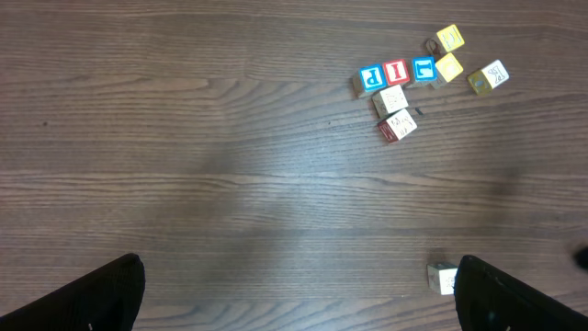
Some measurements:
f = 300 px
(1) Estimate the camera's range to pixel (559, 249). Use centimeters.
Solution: 42.0 cm
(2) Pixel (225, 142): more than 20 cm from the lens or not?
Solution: yes
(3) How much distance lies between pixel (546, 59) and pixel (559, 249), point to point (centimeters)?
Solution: 27.7 cm
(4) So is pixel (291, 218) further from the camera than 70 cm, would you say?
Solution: no
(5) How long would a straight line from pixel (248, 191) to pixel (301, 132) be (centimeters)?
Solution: 10.3 cm
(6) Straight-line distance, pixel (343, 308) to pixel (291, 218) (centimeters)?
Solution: 13.4 cm
